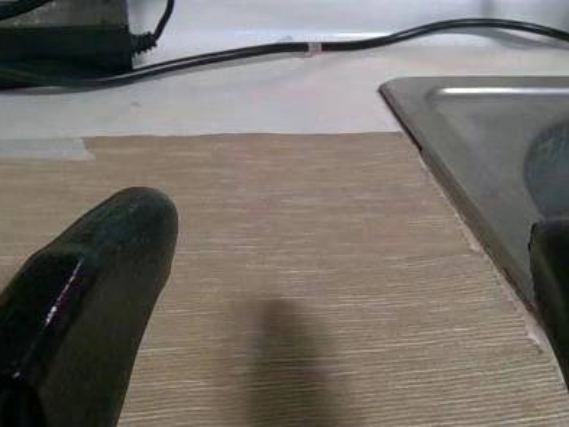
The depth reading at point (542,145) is three hundred seven millimetres.
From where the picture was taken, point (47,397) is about sixty-two millimetres away.
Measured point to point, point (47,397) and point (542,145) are three hundred millimetres apart.
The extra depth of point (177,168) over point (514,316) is sixty-five millimetres.
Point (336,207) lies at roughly two hundred thirty-five millimetres from the camera.
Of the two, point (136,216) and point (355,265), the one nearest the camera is point (136,216).
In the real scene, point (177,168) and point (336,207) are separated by seventy-three millimetres, point to point.
